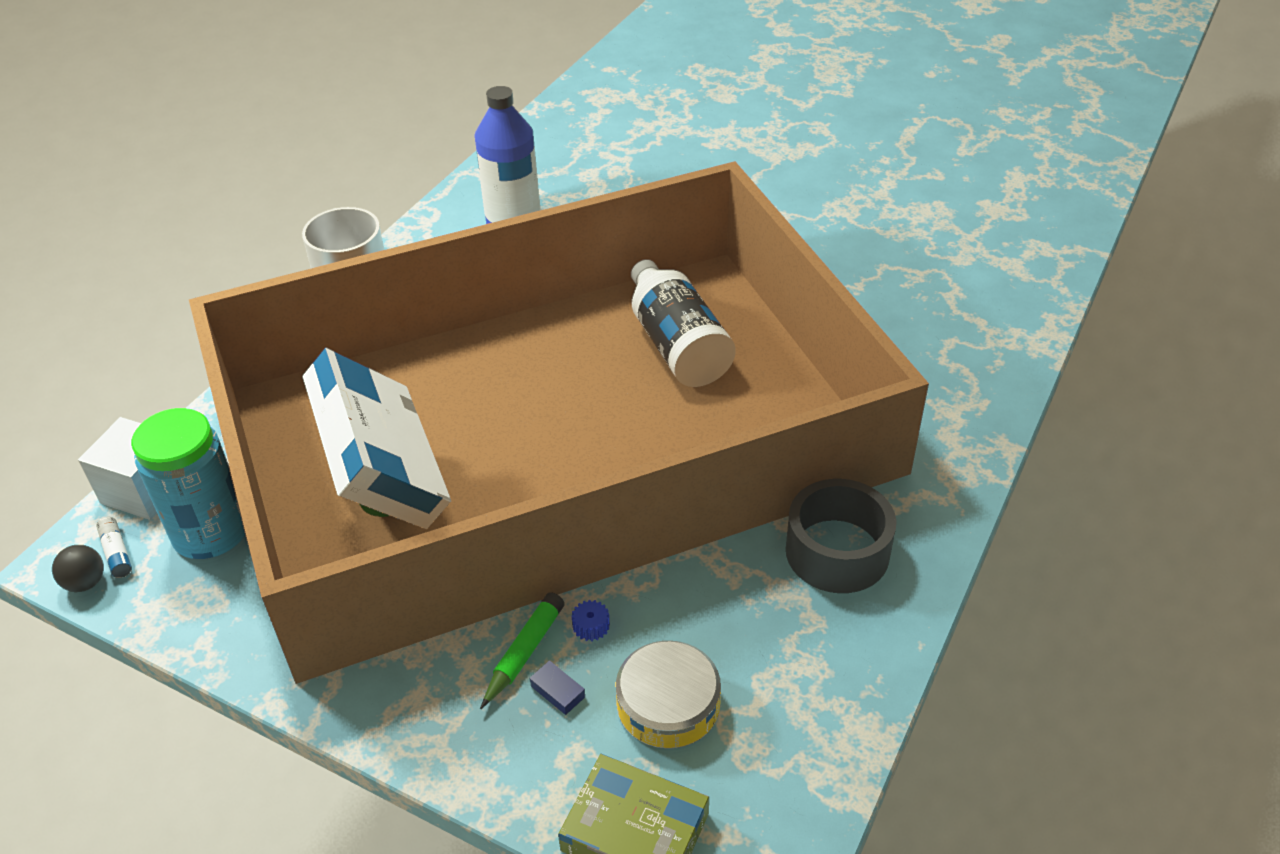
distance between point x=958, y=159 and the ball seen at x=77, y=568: 1.1 m
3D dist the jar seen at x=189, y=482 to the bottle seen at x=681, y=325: 0.5 m
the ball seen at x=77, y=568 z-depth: 1.1 m
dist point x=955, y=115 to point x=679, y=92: 0.4 m
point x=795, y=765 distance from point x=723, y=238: 0.7 m
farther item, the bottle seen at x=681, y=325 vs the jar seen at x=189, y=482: the bottle
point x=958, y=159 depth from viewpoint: 1.6 m
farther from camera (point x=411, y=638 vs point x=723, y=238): point x=723, y=238
